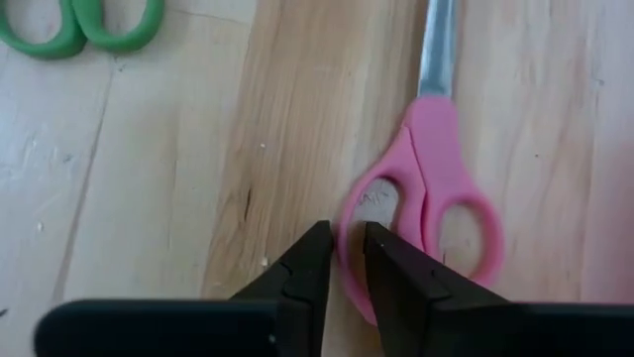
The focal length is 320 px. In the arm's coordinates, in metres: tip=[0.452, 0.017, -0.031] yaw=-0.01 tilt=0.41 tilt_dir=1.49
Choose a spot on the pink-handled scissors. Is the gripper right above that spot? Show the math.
Pink-handled scissors: pixel (421, 165)
Where the gripper would land: (348, 235)
Gap right in the picture ≈ 0.019 m
Gap up in the picture ≈ 0.022 m
Picture right, in the arm's axes = (cos(yaw), sin(yaw)) = (cos(-0.01), sin(-0.01)) = (1.000, -0.010)
Picture up, in the arm's axes = (-sin(yaw), cos(yaw)) = (0.010, 1.000)
Move = gap right * picture right + gap up * picture up = 0.019 * (1.000, -0.010) + 0.022 * (0.010, 1.000) = (0.019, 0.022) m
Goal = tip + move = (0.452, 0.017) + (0.019, 0.022) = (0.471, 0.039) m
Length of the move = sqrt(0.019^2 + 0.022^2) = 0.029 m
Lined up (within 0.02 m)? 0.029 >= 0.02, so no
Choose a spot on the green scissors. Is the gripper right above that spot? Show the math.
Green scissors: pixel (82, 29)
Where the gripper would land: (348, 235)
Gap right in the picture ≈ -0.073 m
Gap up in the picture ≈ 0.056 m
Picture right, in the arm's axes = (cos(yaw), sin(yaw)) = (cos(-0.01), sin(-0.01)) = (1.000, -0.010)
Picture up, in the arm's axes = (-sin(yaw), cos(yaw)) = (0.010, 1.000)
Move = gap right * picture right + gap up * picture up = -0.073 * (1.000, -0.010) + 0.056 * (0.010, 1.000) = (-0.072, 0.057) m
Goal = tip + move = (0.452, 0.017) + (-0.072, 0.057) = (0.380, 0.074) m
Length of the move = sqrt((-0.072)^2 + 0.057^2) = 0.092 m
Lined up (within 0.02 m)? 0.092 >= 0.02, so no
